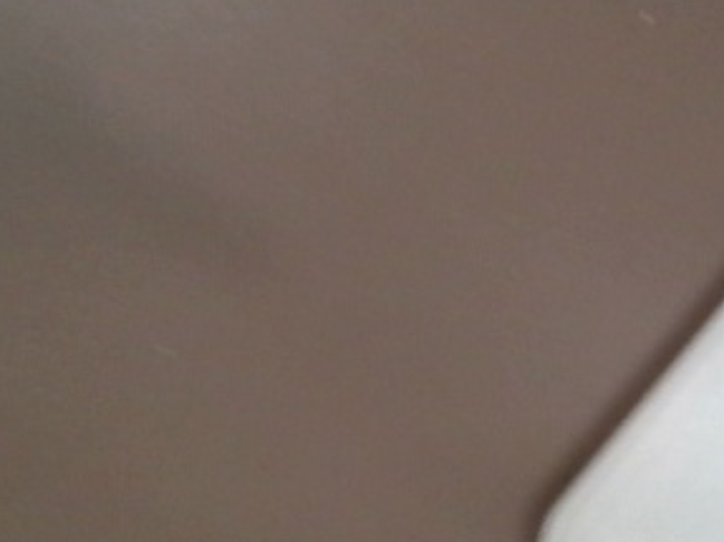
Input: How far away does the surface at x=306, y=434 sit from the point where this was shot? Answer in cm.
Output: approx. 41.4 centimetres
Input: Looking at this photo, what's the depth of the surface at x=66, y=92? Answer in cm.
Output: approx. 41.1 centimetres
Input: camera to the surface at x=306, y=485 distance pls
Answer in cm.
Output: approx. 41.5 centimetres
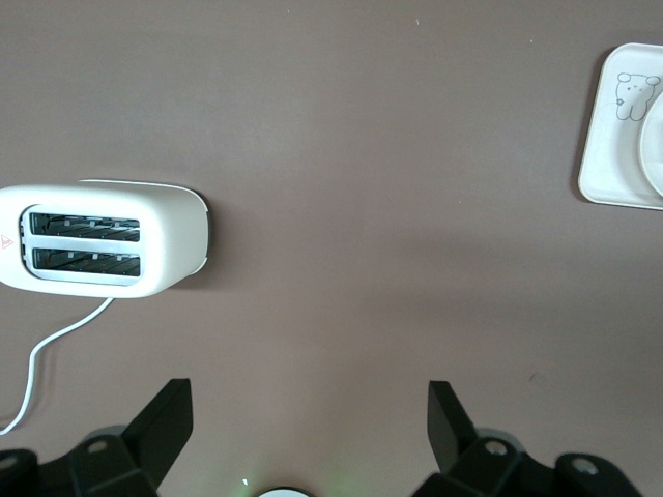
Input: How far away does the surface at x=322, y=57 sit from the point where this was shot? Answer in cm.
Output: approx. 57.2 centimetres
Input: Looking at this photo, what's the depth of the surface at x=522, y=194? Answer in cm.
Output: approx. 60.1 centimetres
Input: camera to the surface at x=20, y=23 distance pls
Answer in cm.
Output: approx. 57.0 centimetres
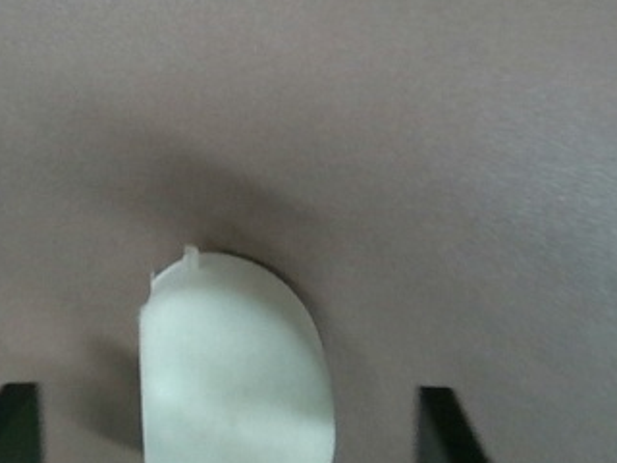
Input: How far away does the surface at x=81, y=70 sit from the point where this was shot? Answer in cm.
Output: approx. 16.9 centimetres
Input: Looking at this photo, what's the depth of the surface at x=346, y=296? Answer in cm.
Output: approx. 19.1 centimetres
Input: camera to the surface at x=486, y=178 distance pls
Answer in cm.
Output: approx. 18.7 centimetres
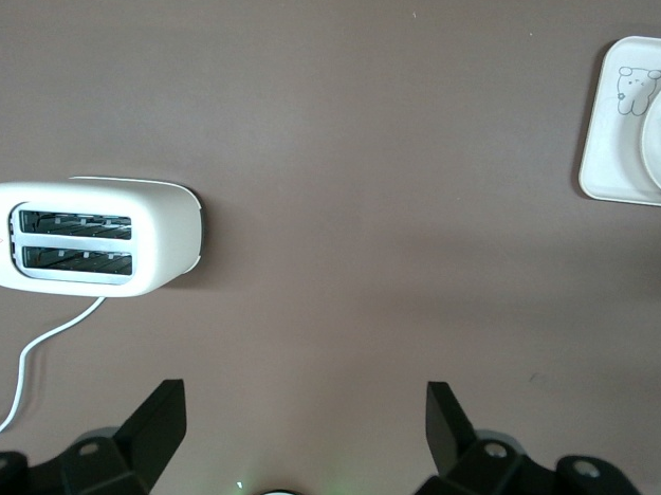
Input: How far away does the surface at x=612, y=234 sit from the point where this was shot? Answer in cm.
Output: approx. 61.0 centimetres
Input: Looking at this photo, what's the depth of the surface at x=107, y=213? Answer in cm.
Output: approx. 46.1 centimetres
Input: camera to the surface at x=587, y=231 distance pls
Answer in cm.
Output: approx. 61.0 centimetres
